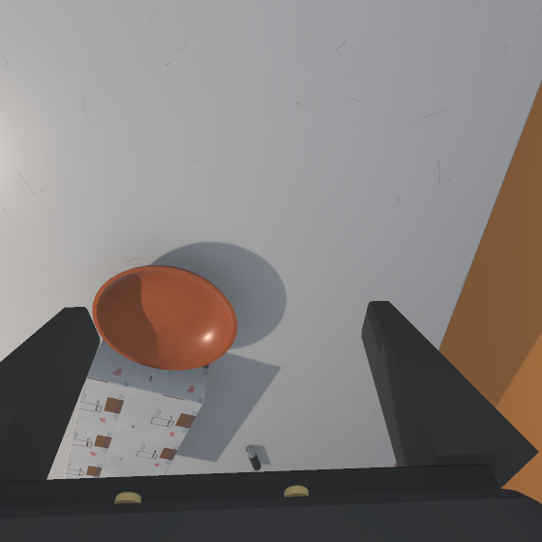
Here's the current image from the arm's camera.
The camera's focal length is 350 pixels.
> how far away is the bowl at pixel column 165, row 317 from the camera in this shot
29.1 centimeters
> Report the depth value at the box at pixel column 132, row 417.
30.5 centimeters
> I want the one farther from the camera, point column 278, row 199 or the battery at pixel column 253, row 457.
the battery at pixel column 253, row 457
